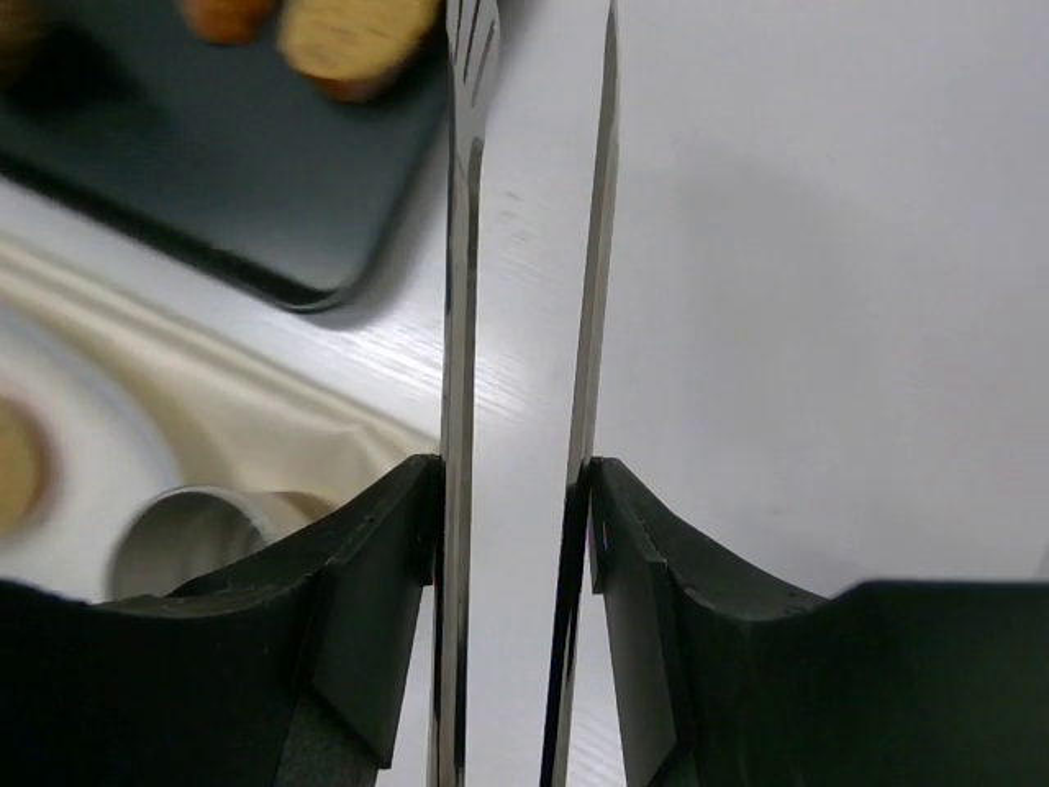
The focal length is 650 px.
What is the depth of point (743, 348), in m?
0.309
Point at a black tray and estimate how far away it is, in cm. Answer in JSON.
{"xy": [194, 146], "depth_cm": 36.0}
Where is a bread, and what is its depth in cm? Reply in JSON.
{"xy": [351, 45], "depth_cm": 32.7}
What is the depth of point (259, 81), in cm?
35.9
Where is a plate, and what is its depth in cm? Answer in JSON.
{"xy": [110, 459], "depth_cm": 33.8}
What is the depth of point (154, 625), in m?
0.044
